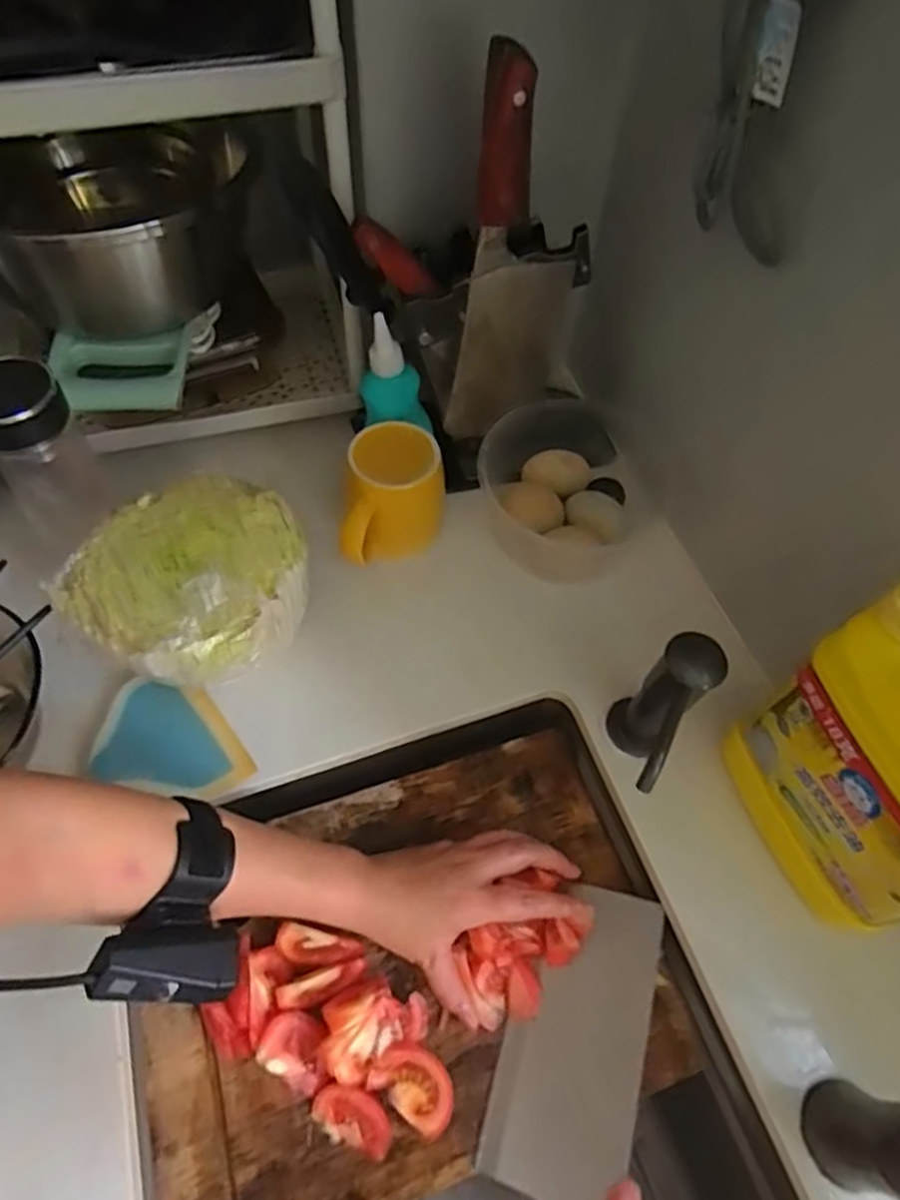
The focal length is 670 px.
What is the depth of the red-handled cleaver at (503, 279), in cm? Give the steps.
Edge pixels: (516, 40), (467, 441)
Real size ≈ 30.1 cm
Size in the image = √((516 − 467)² + (441 − 40)²) = 404 px
Distance = focal length × real size / size in the image = 670 × 30.1 / 404 = 49.9 cm
